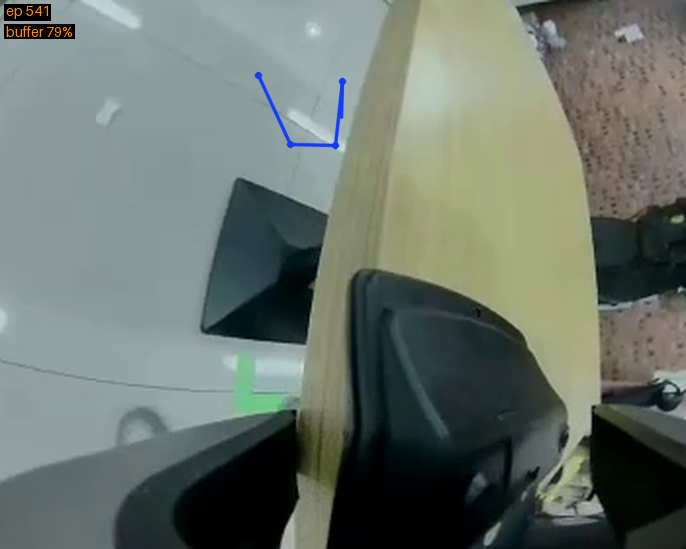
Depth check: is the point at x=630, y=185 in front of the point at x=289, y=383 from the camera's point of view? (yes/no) no
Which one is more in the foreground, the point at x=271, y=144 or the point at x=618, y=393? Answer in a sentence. Of the point at x=271, y=144 and the point at x=618, y=393, the camera is closer to the point at x=271, y=144.
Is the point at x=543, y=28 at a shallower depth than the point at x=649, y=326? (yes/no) no
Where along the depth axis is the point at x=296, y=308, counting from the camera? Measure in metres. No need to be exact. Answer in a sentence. The distance from the camera to the point at x=296, y=308 is 0.88 meters.
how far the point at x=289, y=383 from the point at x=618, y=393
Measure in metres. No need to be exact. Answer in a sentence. Going straight from the point at x=289, y=383 to the point at x=618, y=393 covers 1.74 meters.
